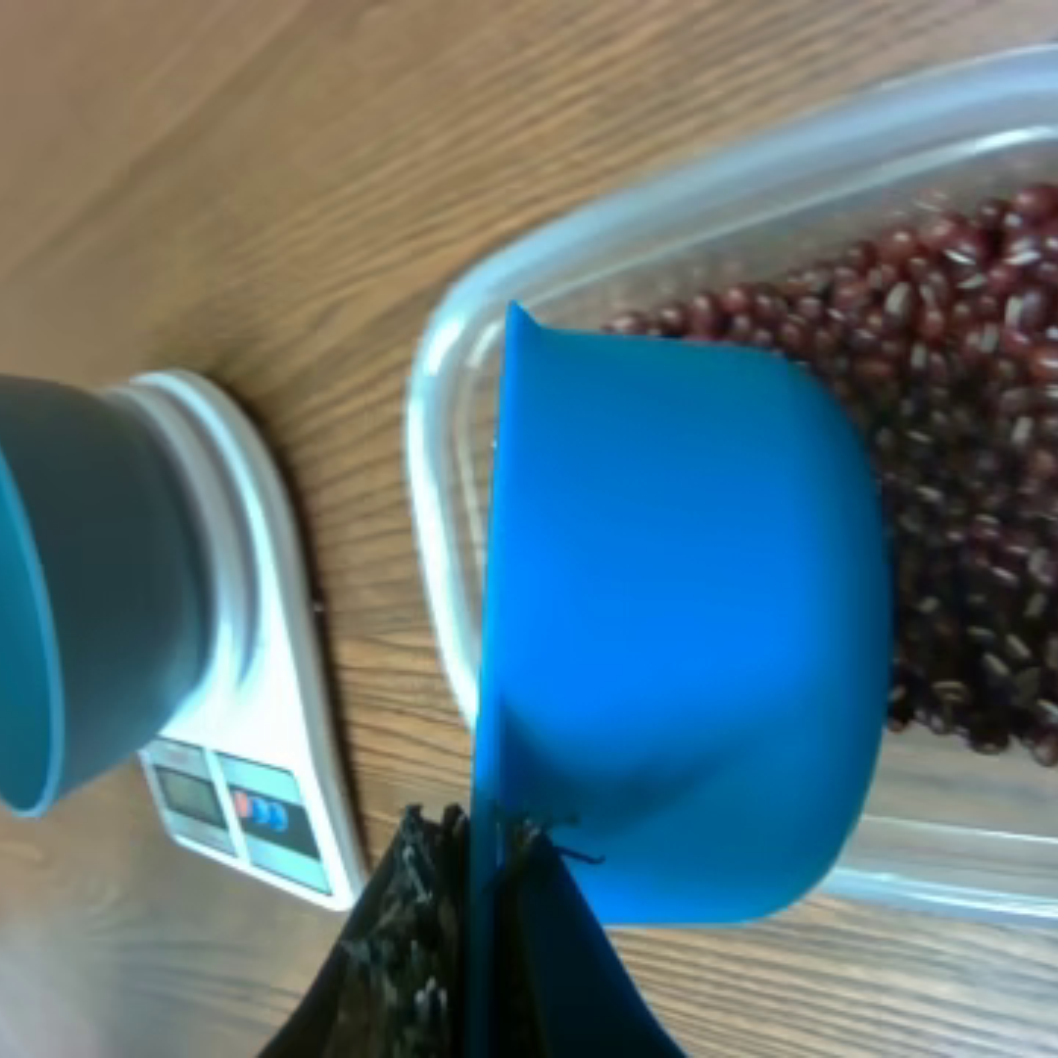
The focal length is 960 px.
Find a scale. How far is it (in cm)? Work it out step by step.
Position in the image: (242, 759)
Edge pixels: (166, 370), (266, 881)
Size in pixels = sqrt((266 - 166)^2 + (881 - 370)^2) = 521 px
True size: about 22.1 cm
Depth = focal length * true size / size in pixels = 960 * 22.1 / 521 = 40.7 cm
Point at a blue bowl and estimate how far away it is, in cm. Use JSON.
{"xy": [45, 533], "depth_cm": 29.3}
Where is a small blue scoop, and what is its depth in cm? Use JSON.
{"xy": [618, 703], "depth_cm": 9.9}
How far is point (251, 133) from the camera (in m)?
0.355
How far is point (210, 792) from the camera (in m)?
0.428
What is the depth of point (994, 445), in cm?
16.0
